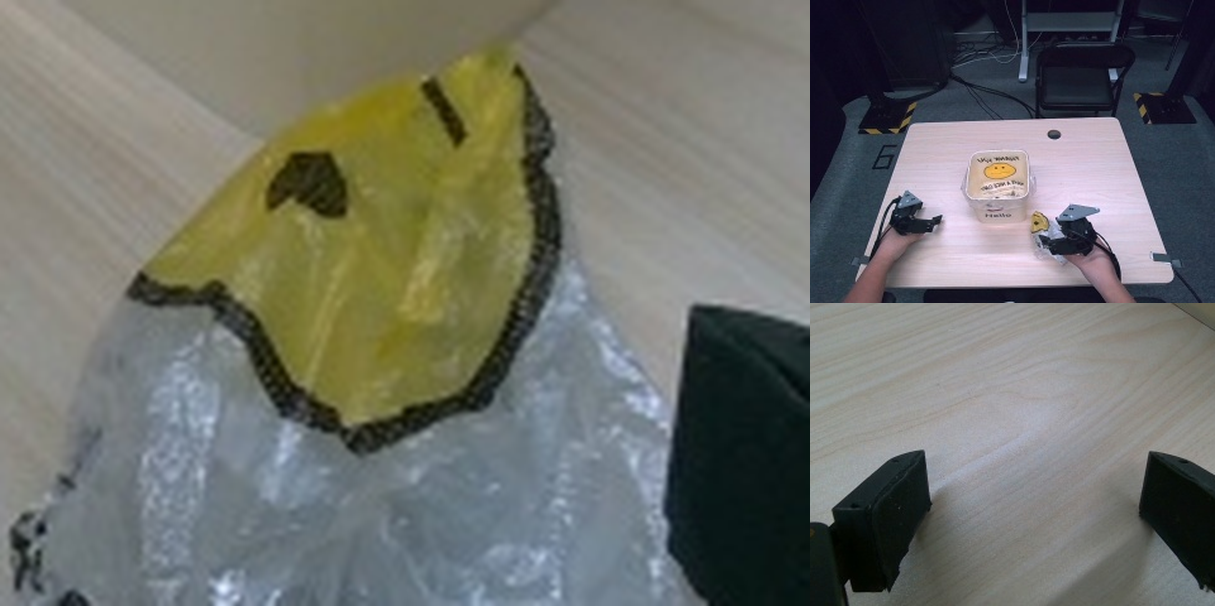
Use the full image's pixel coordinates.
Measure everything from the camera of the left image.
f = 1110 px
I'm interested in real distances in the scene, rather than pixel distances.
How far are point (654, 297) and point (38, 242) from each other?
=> A string stretched from point (654, 297) to point (38, 242) would measure 108 mm.
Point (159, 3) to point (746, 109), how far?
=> Between point (159, 3) and point (746, 109), the distance is 111 mm.
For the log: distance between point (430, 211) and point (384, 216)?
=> Measured point to point, point (430, 211) and point (384, 216) are 6 mm apart.
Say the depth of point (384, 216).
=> From the viewpoint of this photo, point (384, 216) is 141 mm away.
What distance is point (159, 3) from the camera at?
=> Along the camera's viewing axis, point (159, 3) is 198 mm out.
